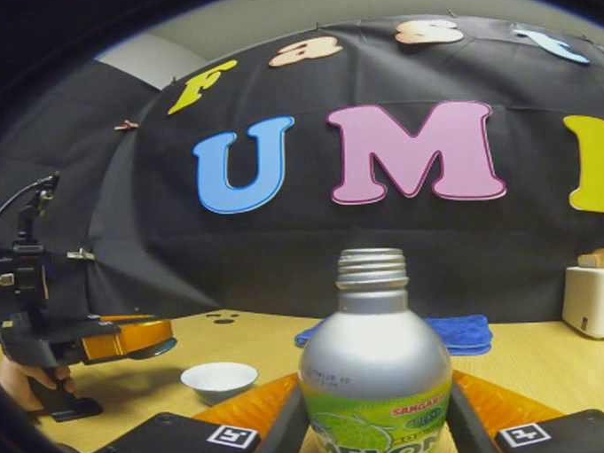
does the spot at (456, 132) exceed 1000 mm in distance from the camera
Nope
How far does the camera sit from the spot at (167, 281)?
It's about 694 mm away.
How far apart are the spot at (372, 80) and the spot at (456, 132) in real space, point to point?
~246 mm
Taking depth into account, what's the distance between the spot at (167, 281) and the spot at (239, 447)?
Just about 730 mm.
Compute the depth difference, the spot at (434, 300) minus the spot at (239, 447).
Around 433 mm deeper.
